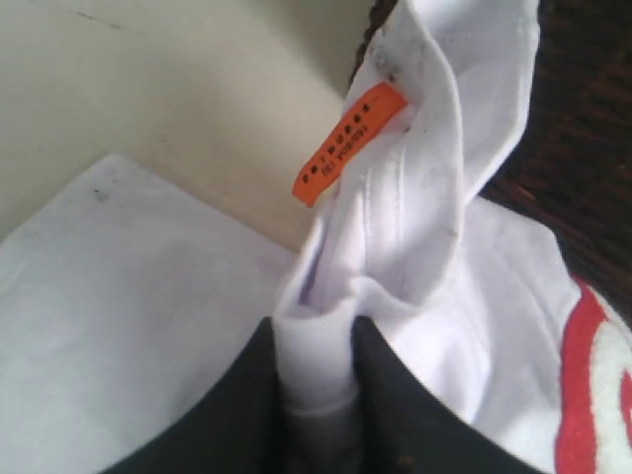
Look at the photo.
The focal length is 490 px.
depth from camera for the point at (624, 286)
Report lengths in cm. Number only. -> 28.1
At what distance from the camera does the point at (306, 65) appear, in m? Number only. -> 0.393
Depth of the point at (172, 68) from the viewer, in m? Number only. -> 0.361
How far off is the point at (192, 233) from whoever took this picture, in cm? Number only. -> 28.1
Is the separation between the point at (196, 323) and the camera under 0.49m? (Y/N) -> Y.
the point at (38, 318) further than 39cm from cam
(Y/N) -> N.
